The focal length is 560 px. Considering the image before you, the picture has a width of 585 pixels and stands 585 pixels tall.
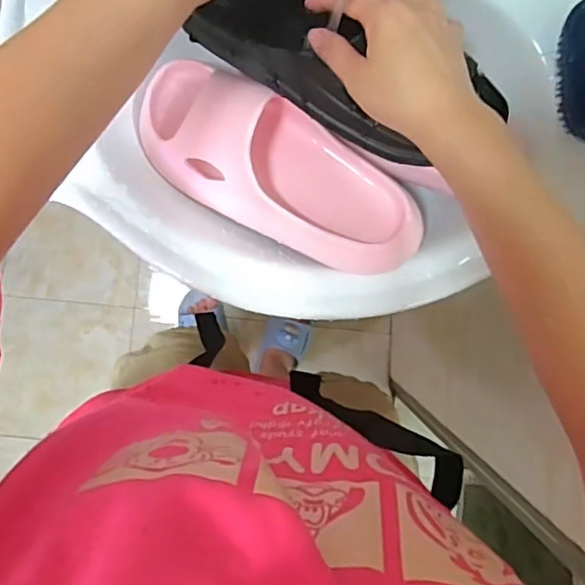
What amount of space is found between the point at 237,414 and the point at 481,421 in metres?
0.521

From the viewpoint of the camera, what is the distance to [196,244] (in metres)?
0.443

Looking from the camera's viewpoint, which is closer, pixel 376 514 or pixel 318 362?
pixel 376 514

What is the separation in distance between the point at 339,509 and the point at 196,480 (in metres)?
0.076

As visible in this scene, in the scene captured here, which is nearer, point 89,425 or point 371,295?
point 89,425

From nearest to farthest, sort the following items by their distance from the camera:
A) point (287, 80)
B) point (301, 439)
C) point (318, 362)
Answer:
point (301, 439) → point (287, 80) → point (318, 362)

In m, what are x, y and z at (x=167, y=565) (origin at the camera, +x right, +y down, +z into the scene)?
(-0.041, 0.087, 0.195)

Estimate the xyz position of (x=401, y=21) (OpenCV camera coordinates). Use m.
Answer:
(0.061, -0.152, 0.299)

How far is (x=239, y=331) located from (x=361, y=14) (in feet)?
3.286

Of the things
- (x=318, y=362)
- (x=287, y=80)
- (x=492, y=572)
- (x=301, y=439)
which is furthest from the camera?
(x=318, y=362)

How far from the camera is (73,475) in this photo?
24.8cm

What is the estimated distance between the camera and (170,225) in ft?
1.451

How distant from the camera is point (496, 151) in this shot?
0.296 m

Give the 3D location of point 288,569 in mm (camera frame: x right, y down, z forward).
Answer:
(-2, 94, 210)

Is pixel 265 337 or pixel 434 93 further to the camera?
pixel 265 337

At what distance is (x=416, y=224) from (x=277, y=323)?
81.3 centimetres

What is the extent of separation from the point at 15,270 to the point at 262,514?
111.0 cm

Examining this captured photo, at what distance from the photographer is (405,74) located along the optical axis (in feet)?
0.986

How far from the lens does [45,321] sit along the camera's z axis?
1221 millimetres

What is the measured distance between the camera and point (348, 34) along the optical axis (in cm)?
34.5

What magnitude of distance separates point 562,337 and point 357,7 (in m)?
0.215

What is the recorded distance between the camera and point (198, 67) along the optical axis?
1.489ft

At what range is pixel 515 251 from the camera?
0.290 meters
